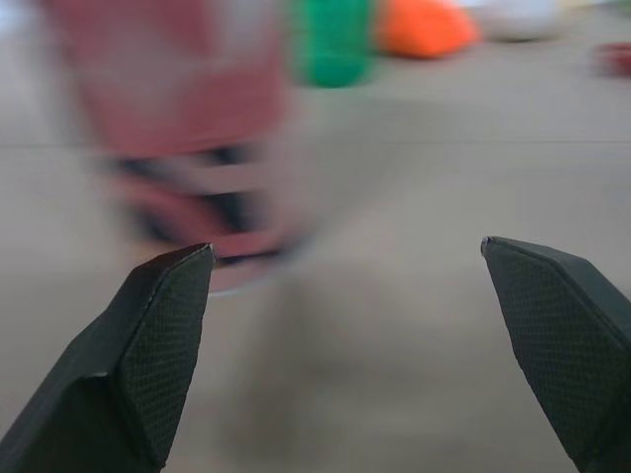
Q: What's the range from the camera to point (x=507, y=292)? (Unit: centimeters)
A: I'd say 9.0 cm.
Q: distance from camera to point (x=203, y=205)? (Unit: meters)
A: Approximately 0.117 m.
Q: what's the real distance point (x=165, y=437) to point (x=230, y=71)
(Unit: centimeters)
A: Approximately 8.4 cm.
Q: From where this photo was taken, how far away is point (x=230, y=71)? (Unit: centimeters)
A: About 9.9 cm.
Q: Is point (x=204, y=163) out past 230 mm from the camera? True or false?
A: false
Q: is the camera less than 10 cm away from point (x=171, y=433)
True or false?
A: true
